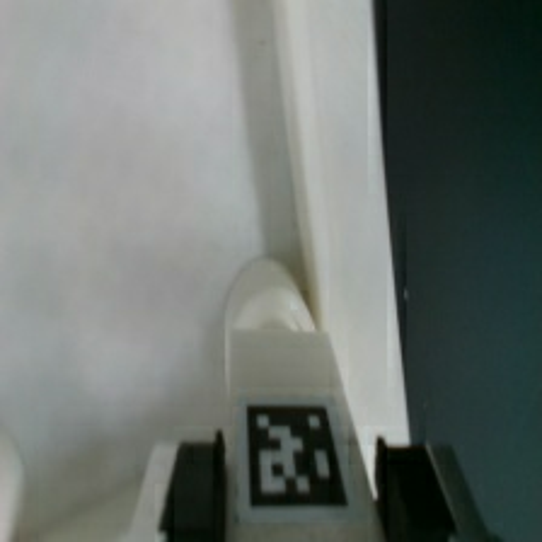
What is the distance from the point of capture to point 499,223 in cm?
17.2

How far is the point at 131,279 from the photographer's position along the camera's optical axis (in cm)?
14.5

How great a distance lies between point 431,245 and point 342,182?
0.206 feet

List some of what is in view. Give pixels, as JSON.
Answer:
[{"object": "leg", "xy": [291, 412]}]

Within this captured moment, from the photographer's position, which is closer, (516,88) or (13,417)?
(13,417)

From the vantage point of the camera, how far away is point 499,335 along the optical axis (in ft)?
0.588

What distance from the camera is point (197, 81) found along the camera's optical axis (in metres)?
0.140

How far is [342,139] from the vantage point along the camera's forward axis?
124 mm

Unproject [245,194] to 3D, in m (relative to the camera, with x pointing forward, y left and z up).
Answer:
(0.148, 0.011, 0.016)

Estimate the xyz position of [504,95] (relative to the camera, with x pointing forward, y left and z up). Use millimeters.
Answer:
(164, -98, 41)

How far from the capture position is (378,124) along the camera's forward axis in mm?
126

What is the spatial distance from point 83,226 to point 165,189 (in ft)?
0.099

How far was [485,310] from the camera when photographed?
0.176 metres

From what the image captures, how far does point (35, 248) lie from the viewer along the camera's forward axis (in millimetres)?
138

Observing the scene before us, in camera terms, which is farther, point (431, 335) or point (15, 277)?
point (431, 335)

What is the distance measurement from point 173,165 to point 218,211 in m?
0.019

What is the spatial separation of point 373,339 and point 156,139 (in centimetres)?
8.9

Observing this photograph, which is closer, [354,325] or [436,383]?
[354,325]
